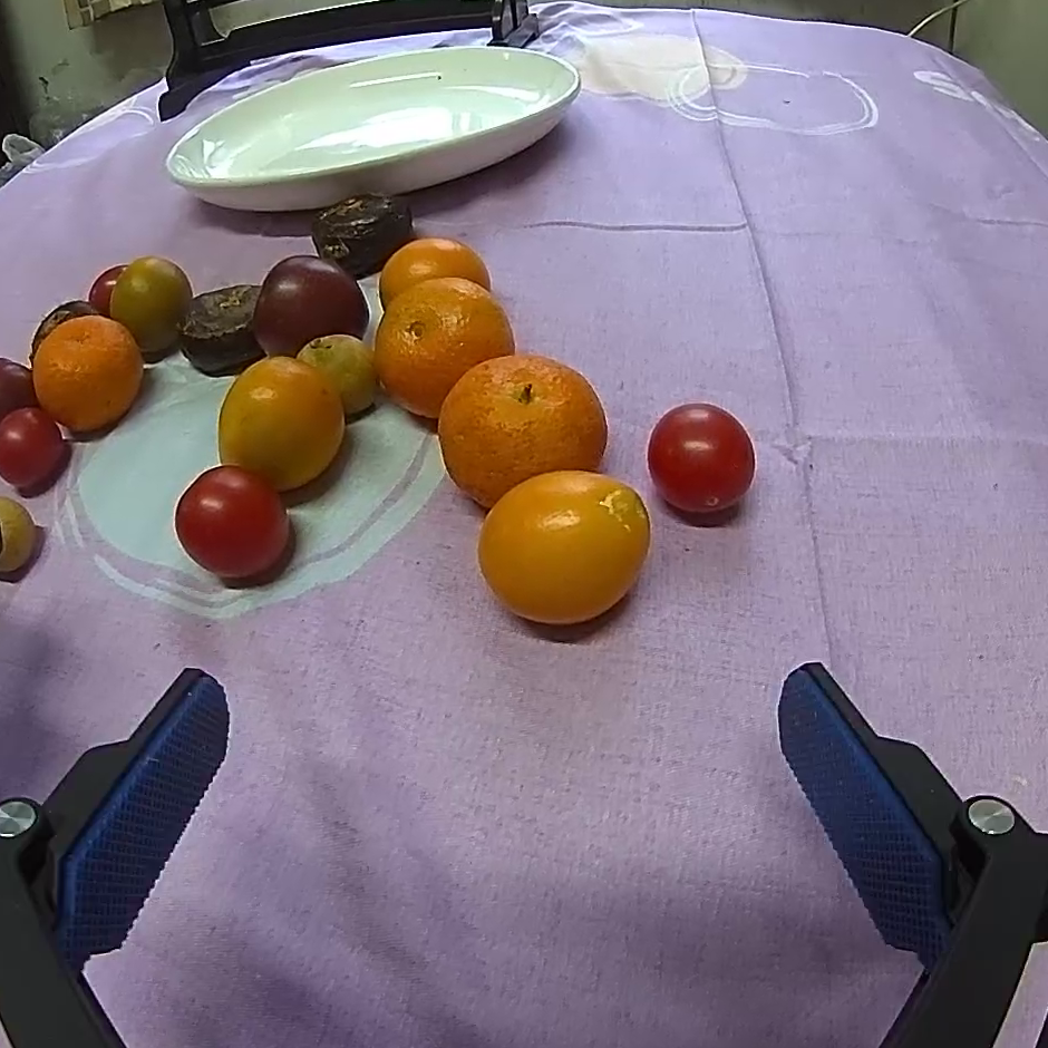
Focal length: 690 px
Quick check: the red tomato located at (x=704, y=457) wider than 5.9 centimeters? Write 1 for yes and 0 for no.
0

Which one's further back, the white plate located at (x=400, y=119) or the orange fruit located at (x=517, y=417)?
the white plate

